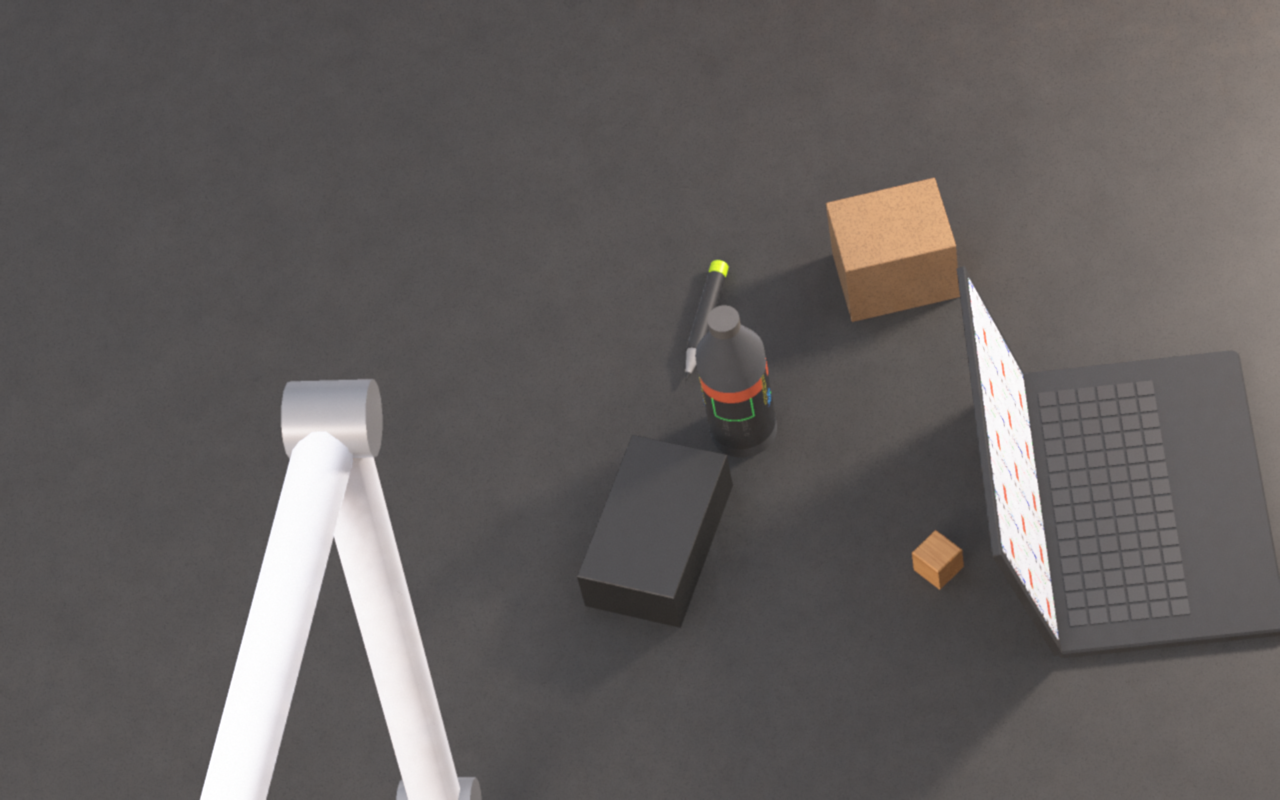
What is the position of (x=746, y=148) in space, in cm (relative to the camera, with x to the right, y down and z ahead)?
(11.1, -26.2, 346.3)

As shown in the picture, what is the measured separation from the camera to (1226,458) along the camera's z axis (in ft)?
10.381

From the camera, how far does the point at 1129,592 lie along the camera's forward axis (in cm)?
309.5

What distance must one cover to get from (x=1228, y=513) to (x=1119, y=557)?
11.3 centimetres

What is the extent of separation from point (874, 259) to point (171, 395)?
0.730m

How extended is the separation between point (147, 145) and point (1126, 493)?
1.134 metres

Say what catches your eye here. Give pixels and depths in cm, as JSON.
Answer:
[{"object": "box", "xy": [655, 531], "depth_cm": 314.7}, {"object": "marker", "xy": [703, 310], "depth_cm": 333.2}]

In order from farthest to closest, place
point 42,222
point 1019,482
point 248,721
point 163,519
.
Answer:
point 42,222
point 163,519
point 1019,482
point 248,721

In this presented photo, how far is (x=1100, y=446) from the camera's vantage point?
10.461 ft

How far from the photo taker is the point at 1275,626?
305.7cm

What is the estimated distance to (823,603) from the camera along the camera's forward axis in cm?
314.6

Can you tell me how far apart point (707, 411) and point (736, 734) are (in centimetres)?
32.9

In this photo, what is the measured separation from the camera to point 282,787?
10.204 ft

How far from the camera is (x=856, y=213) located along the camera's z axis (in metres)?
3.289

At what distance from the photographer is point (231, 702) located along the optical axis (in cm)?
246.1

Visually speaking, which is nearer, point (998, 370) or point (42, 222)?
point (998, 370)

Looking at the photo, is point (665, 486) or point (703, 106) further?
point (703, 106)

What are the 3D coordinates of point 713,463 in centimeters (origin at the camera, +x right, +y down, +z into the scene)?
(7.0, 6.1, 318.2)
